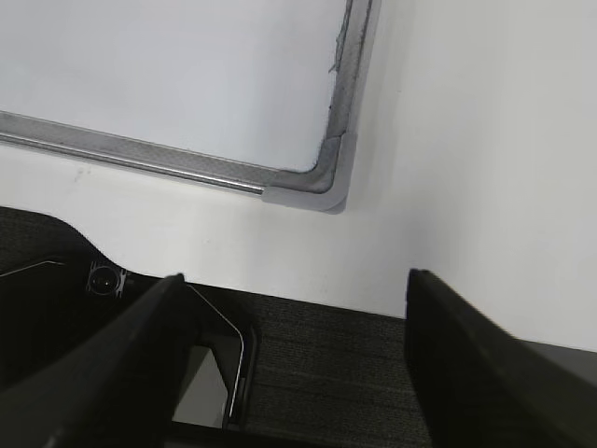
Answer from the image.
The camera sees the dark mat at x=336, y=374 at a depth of 1.03 m.
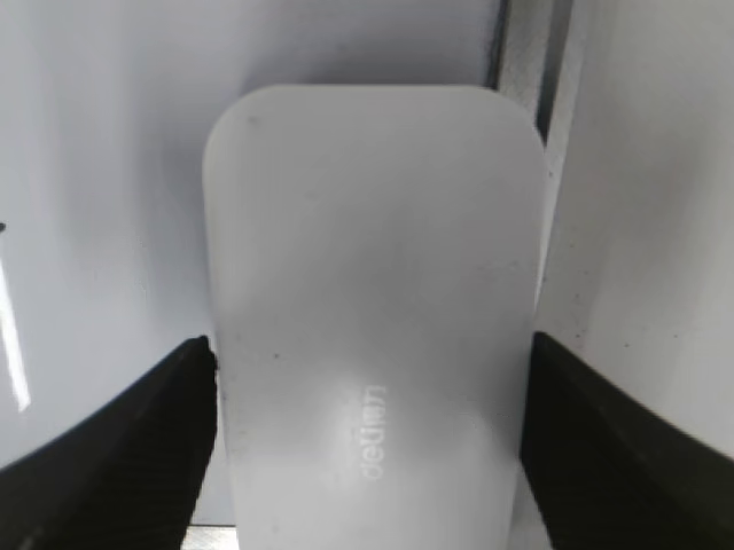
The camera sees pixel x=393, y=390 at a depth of 0.11 m.
